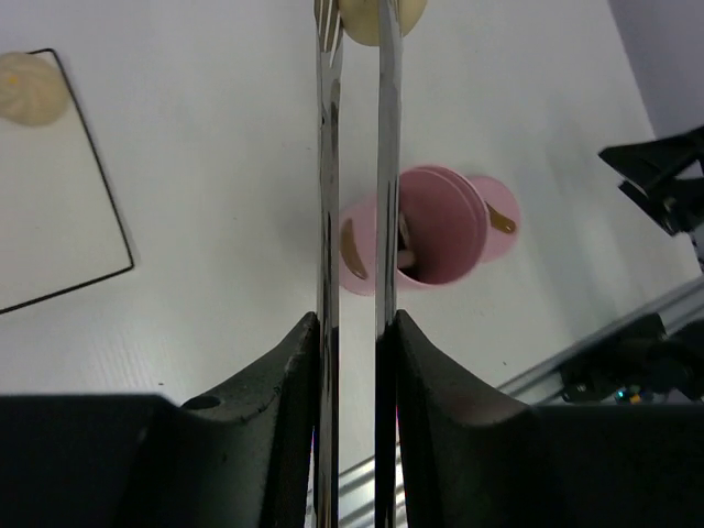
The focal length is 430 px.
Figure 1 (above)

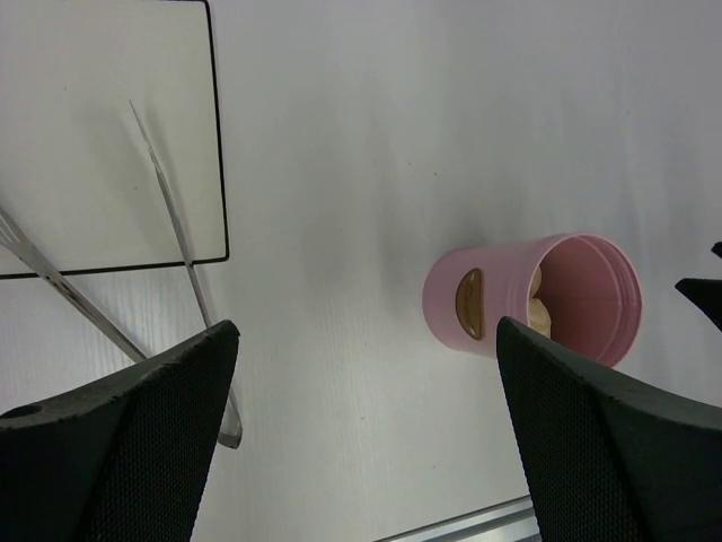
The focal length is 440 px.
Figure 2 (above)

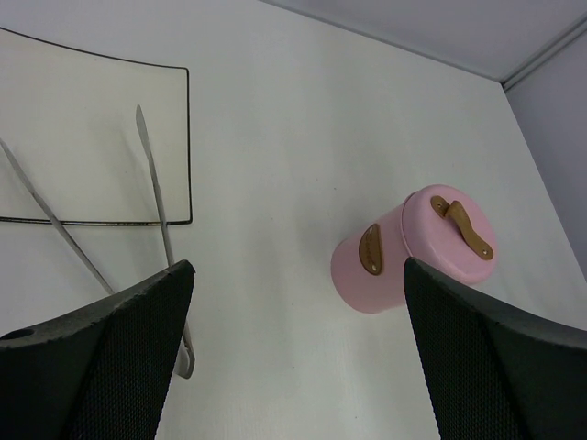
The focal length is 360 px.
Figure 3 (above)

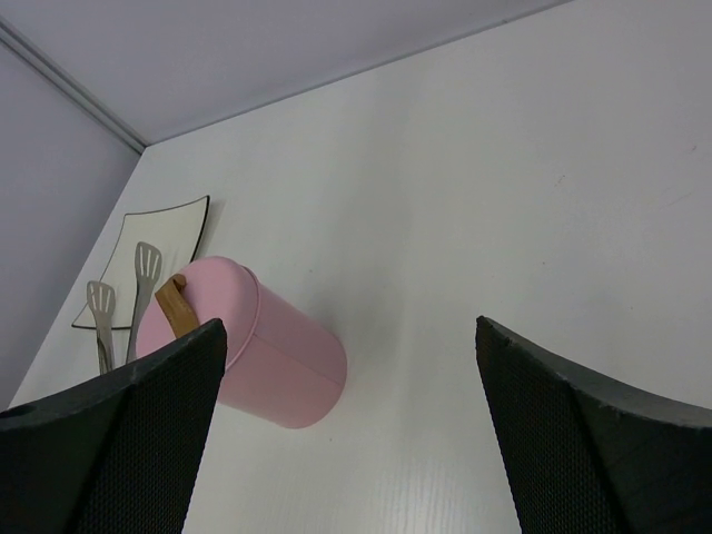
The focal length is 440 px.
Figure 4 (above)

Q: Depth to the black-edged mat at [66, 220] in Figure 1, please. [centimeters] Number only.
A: 39
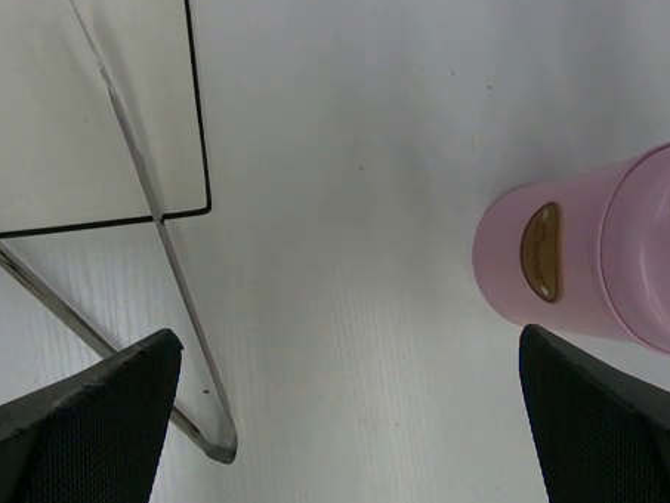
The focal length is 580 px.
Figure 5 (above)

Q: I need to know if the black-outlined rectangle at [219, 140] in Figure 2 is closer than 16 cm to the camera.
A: no
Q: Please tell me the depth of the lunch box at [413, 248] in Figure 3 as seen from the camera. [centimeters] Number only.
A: 34
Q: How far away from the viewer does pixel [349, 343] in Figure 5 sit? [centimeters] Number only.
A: 39
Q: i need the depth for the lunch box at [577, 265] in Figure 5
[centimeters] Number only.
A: 30
